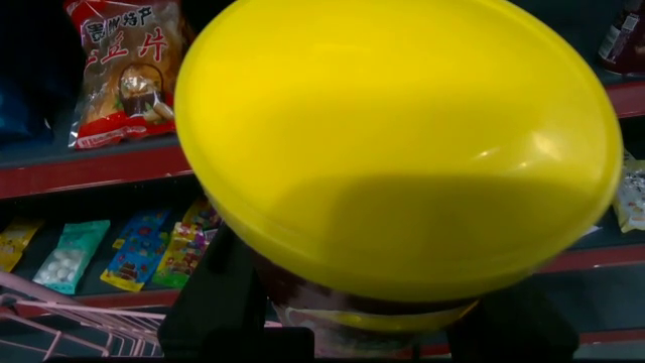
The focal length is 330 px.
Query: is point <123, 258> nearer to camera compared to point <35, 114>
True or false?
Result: false
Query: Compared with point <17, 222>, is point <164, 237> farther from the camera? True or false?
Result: false
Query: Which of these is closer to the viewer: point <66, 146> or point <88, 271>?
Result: point <66, 146>
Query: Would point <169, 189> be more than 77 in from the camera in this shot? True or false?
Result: false
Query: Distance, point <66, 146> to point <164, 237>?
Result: 15.5 in
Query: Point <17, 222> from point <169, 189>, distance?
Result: 22.2 in
